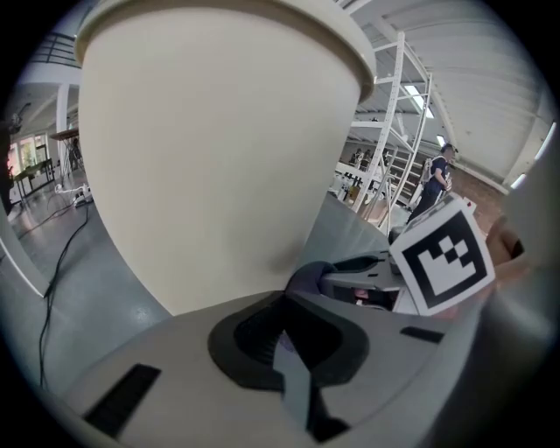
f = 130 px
Q: camera to the point near x=305, y=276 distance pls
A: 16 cm.
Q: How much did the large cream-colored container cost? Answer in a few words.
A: Can't tell from the photo.
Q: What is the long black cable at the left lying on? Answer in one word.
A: Floor
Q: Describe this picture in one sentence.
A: A large cream-colored, bucket-like container fills much of a fisheye view from a gripper in a workshop-like room, with a black-and-white marker at the right and a person standing in the background.
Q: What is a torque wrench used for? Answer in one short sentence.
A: It tightens bolts or nuts to a set amount of torque.
